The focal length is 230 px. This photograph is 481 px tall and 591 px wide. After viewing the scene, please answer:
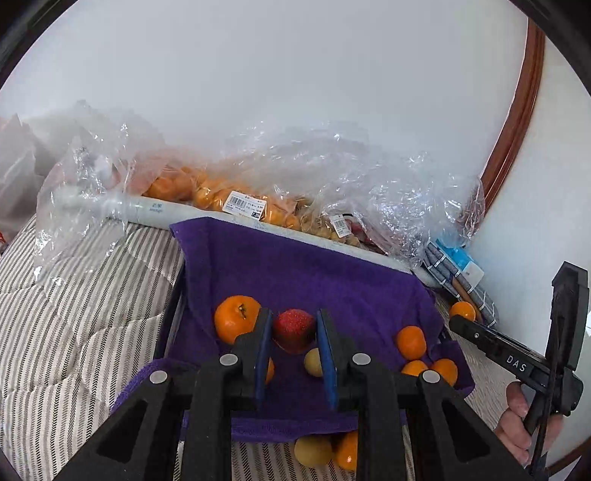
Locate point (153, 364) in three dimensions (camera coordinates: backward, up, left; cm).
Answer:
(-10.3, -7.1, 8.4)

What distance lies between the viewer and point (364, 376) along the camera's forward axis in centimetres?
6.7

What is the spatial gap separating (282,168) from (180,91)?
224 millimetres

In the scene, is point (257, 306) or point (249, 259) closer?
point (257, 306)

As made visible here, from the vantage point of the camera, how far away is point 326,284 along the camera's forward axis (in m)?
0.28

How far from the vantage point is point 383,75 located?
1.090 ft

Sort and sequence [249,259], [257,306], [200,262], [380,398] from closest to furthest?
[380,398] < [257,306] < [200,262] < [249,259]

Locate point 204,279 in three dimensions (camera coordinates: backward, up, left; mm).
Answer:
(-200, -35, 84)

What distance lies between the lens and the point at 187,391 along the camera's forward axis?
6.2cm

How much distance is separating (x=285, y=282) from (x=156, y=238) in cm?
16.2

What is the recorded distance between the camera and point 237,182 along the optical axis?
1.140 feet

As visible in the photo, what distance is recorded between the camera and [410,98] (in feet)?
1.19

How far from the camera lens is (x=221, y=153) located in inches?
13.65

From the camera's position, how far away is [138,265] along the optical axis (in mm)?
200

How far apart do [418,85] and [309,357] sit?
0.51 m

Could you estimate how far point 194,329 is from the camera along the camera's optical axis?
16.3cm

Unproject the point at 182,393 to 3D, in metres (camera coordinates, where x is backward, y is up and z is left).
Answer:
(-0.061, -0.052, 0.040)

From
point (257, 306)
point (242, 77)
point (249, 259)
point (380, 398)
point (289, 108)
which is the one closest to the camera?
point (380, 398)

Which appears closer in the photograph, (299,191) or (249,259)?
(249,259)

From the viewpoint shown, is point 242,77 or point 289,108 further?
point 289,108

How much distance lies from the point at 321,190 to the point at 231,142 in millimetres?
172

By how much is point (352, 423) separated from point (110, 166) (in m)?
0.31
